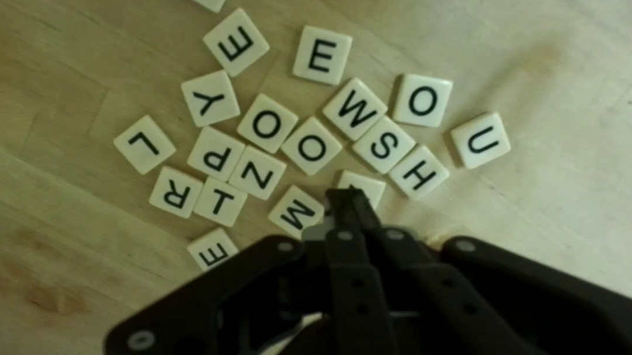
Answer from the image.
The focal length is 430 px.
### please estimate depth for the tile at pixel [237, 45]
Approximately 16 centimeters.

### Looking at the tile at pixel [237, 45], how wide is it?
It measures about 2 centimeters.

